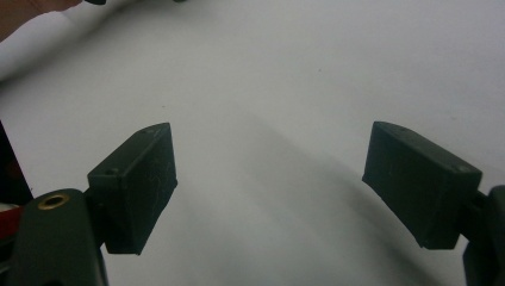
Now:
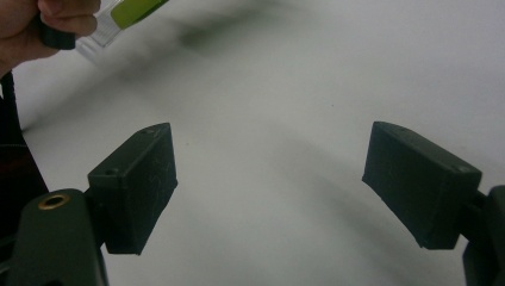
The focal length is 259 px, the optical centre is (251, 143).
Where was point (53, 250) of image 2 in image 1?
on the gripper
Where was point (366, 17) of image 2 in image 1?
out of view
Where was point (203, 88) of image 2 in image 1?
[182, 51]
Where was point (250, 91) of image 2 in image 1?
[232, 54]
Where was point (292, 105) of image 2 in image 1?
[274, 71]
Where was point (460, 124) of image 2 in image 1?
[449, 95]
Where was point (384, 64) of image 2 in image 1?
[375, 31]
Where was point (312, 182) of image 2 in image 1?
[288, 152]
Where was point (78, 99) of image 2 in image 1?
[49, 59]
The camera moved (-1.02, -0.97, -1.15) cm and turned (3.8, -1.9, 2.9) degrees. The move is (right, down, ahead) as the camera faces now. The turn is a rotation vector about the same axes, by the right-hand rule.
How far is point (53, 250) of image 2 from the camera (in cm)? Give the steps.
In image 1: it moves with the camera, so can't triangulate
Estimated depth: about 5.2 cm
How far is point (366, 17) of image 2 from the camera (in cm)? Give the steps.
In image 1: out of view, so can't triangulate
Estimated depth: about 19.2 cm
